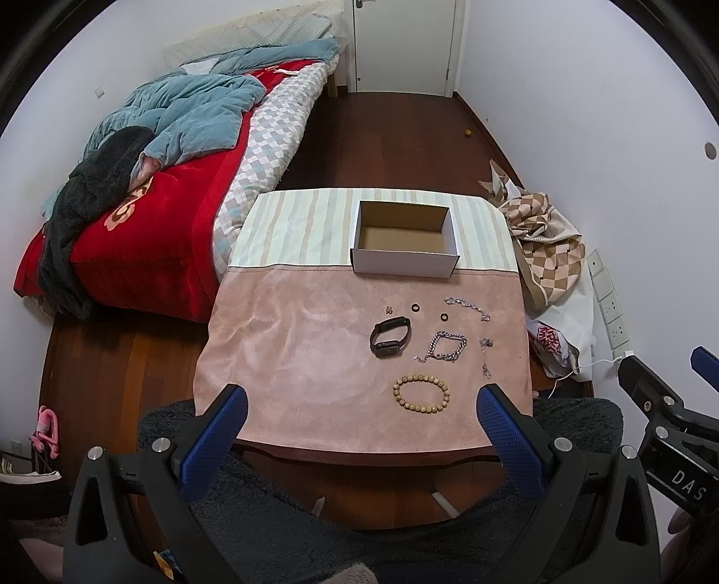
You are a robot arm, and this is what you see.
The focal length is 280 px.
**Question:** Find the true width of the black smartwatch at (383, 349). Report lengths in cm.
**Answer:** ~6.8 centimetres

